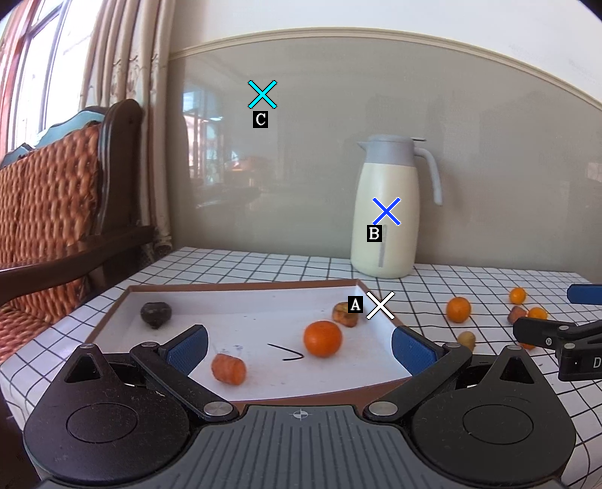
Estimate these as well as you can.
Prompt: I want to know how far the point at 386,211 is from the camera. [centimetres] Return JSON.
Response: {"value_cm": 48.7}

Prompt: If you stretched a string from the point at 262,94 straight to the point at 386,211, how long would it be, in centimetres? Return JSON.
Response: {"value_cm": 40.7}

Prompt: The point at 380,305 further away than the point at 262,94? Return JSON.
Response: {"value": false}

